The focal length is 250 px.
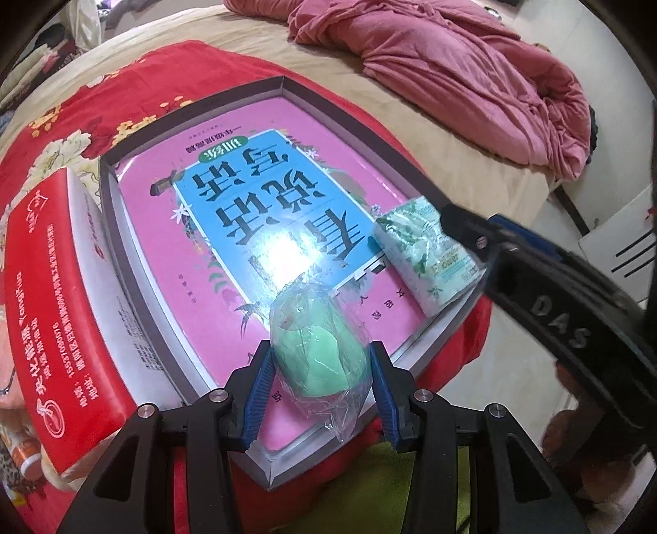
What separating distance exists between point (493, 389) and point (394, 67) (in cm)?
94.5

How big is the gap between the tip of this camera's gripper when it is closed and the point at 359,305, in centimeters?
4.9

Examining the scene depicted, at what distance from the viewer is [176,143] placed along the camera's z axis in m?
0.195

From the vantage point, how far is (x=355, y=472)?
13.2cm

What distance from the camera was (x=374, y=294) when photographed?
174mm

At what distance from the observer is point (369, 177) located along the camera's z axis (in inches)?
8.45

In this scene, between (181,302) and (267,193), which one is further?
(267,193)

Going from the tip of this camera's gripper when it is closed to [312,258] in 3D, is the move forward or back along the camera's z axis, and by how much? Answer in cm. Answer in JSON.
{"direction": "forward", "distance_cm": 4.5}

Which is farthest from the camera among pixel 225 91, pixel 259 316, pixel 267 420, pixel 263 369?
pixel 225 91

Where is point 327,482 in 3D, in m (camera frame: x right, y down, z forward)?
(0.002, 0.139, 0.135)

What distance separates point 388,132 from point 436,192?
10.1 cm

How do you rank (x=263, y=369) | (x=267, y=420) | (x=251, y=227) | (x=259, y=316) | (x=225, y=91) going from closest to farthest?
(x=263, y=369)
(x=267, y=420)
(x=259, y=316)
(x=251, y=227)
(x=225, y=91)

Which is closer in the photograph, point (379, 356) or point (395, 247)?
point (379, 356)

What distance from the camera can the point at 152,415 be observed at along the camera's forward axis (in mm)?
60

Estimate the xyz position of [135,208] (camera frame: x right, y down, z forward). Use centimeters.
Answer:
(-16.2, -6.2, 16.7)

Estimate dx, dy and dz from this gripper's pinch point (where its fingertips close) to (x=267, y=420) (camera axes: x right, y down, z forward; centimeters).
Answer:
(-3.4, 4.9, 0.2)

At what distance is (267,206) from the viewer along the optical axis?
185 millimetres

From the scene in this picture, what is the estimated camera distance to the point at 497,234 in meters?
0.088

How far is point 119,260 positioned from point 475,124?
1.433 feet

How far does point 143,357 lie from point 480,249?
16.3cm

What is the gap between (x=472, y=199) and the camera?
24.7cm

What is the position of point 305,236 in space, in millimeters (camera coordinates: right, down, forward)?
(-14, -32, 181)

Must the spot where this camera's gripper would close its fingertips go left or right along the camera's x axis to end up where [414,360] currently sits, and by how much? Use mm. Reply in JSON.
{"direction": "right", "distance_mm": 56}

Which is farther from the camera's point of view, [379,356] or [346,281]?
[346,281]

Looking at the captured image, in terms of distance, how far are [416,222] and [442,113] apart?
0.255 m

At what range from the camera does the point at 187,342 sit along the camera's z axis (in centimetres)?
14.3
